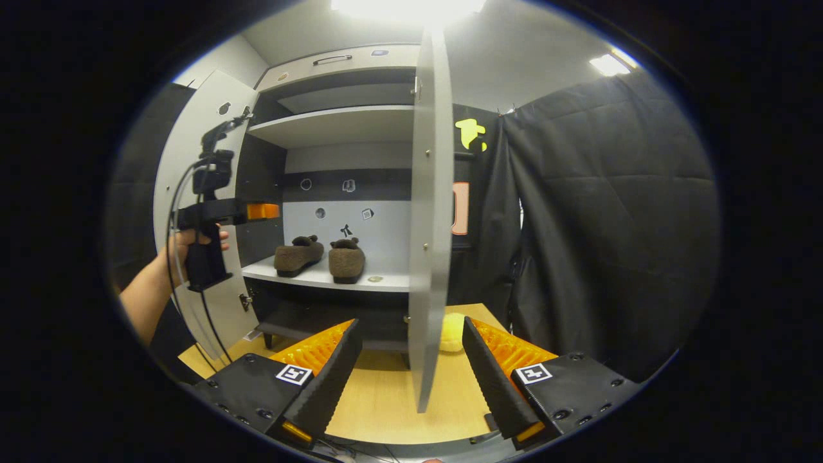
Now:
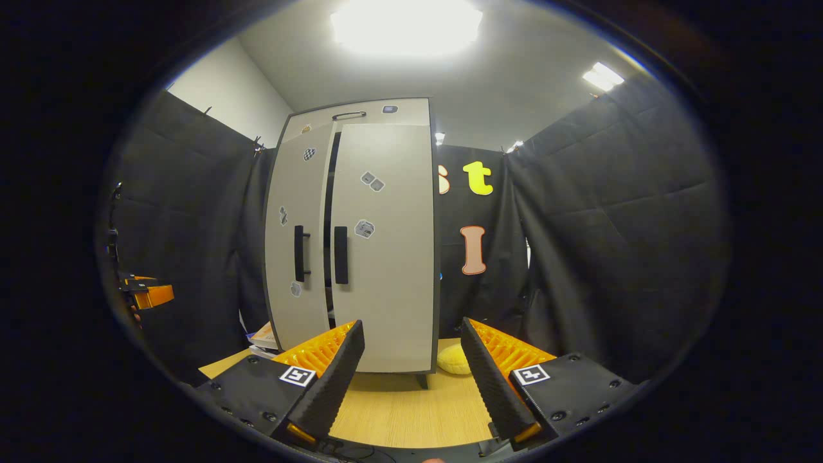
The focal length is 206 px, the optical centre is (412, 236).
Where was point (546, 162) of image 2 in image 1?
[547, 126]
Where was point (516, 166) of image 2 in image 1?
[513, 127]
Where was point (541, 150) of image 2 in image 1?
[541, 114]
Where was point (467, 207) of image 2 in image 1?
[458, 164]
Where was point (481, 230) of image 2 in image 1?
[468, 186]
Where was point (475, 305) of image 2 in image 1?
[462, 269]
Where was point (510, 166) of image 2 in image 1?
[506, 127]
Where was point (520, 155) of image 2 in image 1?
[518, 117]
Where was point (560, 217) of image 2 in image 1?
[559, 182]
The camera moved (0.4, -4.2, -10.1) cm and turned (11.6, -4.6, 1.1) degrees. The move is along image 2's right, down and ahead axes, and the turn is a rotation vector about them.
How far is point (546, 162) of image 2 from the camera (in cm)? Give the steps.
In image 1: (547, 126)
Lens distortion: too large to triangulate
Estimated depth ≈ 97.4 cm
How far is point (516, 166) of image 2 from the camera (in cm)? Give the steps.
In image 1: (513, 127)
Lens distortion: too large to triangulate
Estimated depth ≈ 127.0 cm
